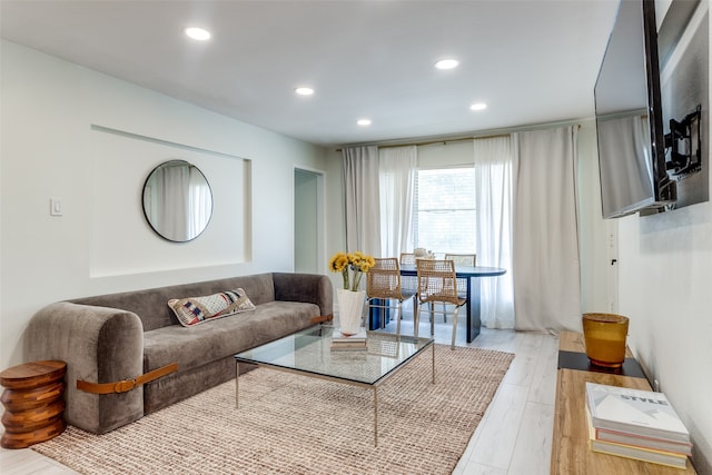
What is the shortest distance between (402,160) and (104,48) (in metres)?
3.65

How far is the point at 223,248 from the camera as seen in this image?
167 inches

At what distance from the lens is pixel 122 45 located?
2.60 metres

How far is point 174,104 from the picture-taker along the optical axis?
363 centimetres

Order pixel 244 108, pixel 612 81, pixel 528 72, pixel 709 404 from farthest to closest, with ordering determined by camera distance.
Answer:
pixel 244 108 → pixel 528 72 → pixel 612 81 → pixel 709 404

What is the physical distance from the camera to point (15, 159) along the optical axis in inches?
101

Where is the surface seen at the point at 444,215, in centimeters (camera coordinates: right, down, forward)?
(118, -30, 534)

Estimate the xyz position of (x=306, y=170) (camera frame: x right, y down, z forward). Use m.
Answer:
(-0.70, -0.94, 5.66)

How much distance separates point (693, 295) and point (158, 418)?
9.07 ft

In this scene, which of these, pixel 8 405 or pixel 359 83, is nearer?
pixel 8 405

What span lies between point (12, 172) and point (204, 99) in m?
1.61

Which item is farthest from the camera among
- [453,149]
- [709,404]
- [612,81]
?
[453,149]

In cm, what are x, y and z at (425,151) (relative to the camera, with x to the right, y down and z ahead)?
(94, -116, 543)

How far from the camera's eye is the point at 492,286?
490cm

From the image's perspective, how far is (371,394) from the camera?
2906 millimetres

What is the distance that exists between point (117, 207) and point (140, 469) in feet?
6.78

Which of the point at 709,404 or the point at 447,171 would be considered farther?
the point at 447,171

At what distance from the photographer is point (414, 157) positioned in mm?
5402

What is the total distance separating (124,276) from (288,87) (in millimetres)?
2052

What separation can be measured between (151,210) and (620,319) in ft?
11.4

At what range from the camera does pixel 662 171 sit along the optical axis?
3.59ft

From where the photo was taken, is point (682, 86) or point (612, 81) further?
point (612, 81)

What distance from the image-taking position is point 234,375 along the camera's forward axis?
318cm
